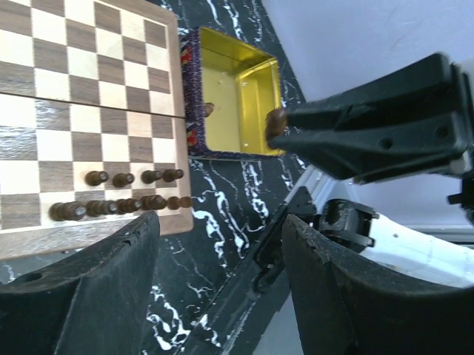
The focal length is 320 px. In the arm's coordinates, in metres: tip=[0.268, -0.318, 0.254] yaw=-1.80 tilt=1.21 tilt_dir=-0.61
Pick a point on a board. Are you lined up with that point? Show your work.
Board: pixel (50, 85)
Going straight down, the gripper lands at: (60, 227)
Error right in the image ≈ -0.023 m
Error up in the image ≈ 0.134 m
Image right, in the arm's axes = (cos(yaw), sin(yaw)) = (cos(-1.80), sin(-1.80)) = (-0.227, -0.974)
Image up, in the arm's axes = (-sin(yaw), cos(yaw)) = (0.974, -0.227)
Move = error right × image right + error up × image up = -0.023 × (-0.227, -0.974) + 0.134 × (0.974, -0.227) = (0.136, -0.008) m
Goal = tip + move = (0.268, -0.318) + (0.136, -0.008) = (0.404, -0.326) m
Length of the move = √(0.136² + (-0.008)²) = 0.136 m
Lined up (within 0.02 m)? 0.136 ≥ 0.02, so no
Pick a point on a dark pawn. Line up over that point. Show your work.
Dark pawn: pixel (95, 177)
Going straight down, the gripper lands at: (60, 227)
Error right in the image ≈ 0.023 m
Error up in the image ≈ 0.048 m
Image right, in the arm's axes = (cos(yaw), sin(yaw)) = (cos(-1.80), sin(-1.80)) = (-0.227, -0.974)
Image up, in the arm's axes = (-sin(yaw), cos(yaw)) = (0.974, -0.227)
Move = error right × image right + error up × image up = 0.023 × (-0.227, -0.974) + 0.048 × (0.974, -0.227) = (0.042, -0.033) m
Goal = tip + move = (0.268, -0.318) + (0.042, -0.033) = (0.310, -0.351) m
Length of the move = √(0.042² + (-0.033)²) = 0.053 m
Lined up already (within 0.02 m)? 0.053 ≥ 0.02, so no
